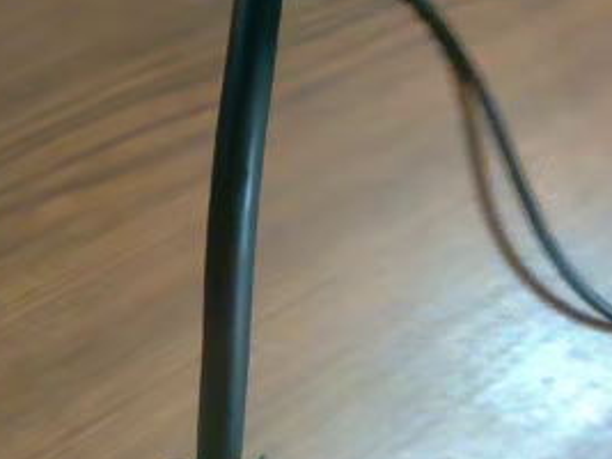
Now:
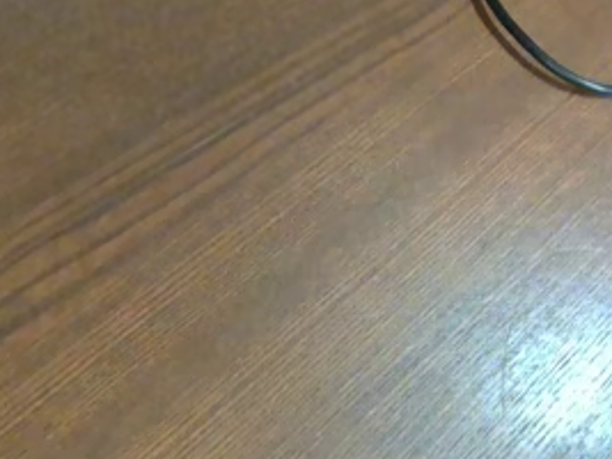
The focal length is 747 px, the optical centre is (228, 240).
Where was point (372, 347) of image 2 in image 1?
[453, 276]
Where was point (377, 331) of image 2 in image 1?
[461, 261]
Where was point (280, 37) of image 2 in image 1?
out of view
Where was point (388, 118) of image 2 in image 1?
[512, 42]
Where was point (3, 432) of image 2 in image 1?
[72, 286]
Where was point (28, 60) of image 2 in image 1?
out of view
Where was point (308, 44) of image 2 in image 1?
out of view
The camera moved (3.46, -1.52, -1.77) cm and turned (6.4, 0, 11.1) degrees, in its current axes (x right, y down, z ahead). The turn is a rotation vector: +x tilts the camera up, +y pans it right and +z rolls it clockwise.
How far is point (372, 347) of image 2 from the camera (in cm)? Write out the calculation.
Same point in image 1: (453, 276)
Lens distortion: small
Without the rotation = (453, 276) rotated by (-6.4, 0, -11.1) degrees = (466, 315)
Parallax in x = 466 - 372 = 94 px
Pixels from centre = 466 - 228 = 238 px
Depth = (focal length * move right - pixels from centre * move ahead) / parallax = (747 * 3.46 - 238 * (-1.77)) / 94 = (2584.62 - (-421.26)) / 94 = 3005.88 / 94 = 32.0 cm
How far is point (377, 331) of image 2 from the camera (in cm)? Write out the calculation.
Same point in image 1: (461, 261)
Lens distortion: small
Without the rotation = (461, 261) rotated by (-6.4, 0, -11.1) degrees = (470, 299)
Parallax in x = 470 - 377 = 93 px
Pixels from centre = 470 - 228 = 242 px
Depth = (focal length * move right - pixels from centre * move ahead) / parallax = (747 * 3.46 - 242 * (-1.77)) / 93 = (2584.62 - (-428.34)) / 93 = 3012.96 / 93 = 32.4 cm
